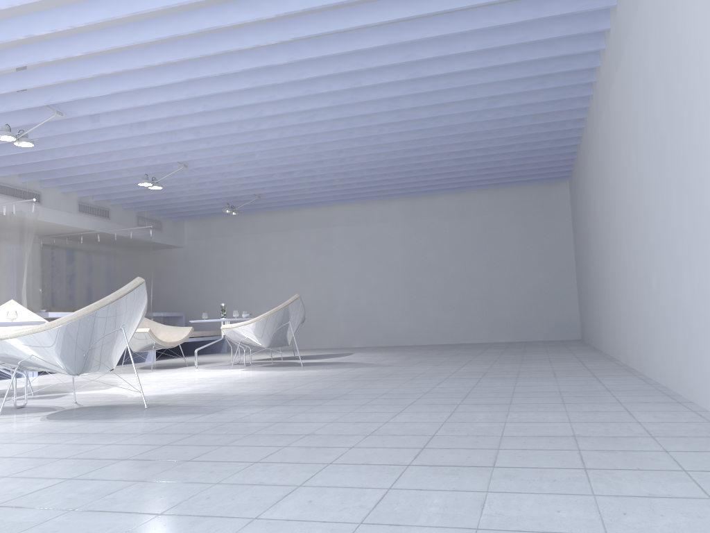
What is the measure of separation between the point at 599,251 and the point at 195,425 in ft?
15.6

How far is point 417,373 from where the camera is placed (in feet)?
16.2

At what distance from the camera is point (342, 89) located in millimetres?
5347

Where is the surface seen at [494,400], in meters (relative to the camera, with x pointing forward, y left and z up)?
(3.19, -0.72, -0.69)

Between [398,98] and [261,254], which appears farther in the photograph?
[261,254]

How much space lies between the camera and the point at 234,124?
21.0 ft

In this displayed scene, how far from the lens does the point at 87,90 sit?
5250 mm

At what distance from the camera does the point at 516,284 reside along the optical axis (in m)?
9.99

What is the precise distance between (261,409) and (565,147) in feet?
19.8

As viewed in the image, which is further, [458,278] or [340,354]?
[458,278]

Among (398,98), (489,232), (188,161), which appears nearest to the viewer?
(398,98)

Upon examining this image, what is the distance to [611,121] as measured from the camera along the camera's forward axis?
470cm

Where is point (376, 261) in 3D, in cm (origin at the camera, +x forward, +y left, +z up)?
(1069, -37, 9)

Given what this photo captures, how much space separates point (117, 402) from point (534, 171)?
6.86m

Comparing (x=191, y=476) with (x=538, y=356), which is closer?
(x=191, y=476)

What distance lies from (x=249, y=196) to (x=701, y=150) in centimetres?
802

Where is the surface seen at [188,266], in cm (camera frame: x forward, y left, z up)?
(1171, 316, 1)

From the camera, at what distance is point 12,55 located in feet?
15.1

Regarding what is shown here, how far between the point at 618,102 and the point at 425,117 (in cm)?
224

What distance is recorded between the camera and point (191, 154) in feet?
24.1

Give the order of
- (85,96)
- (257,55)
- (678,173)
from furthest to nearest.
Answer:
(85,96), (257,55), (678,173)

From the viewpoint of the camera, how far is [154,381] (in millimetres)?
5390

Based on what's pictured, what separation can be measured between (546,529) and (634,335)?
3.52m
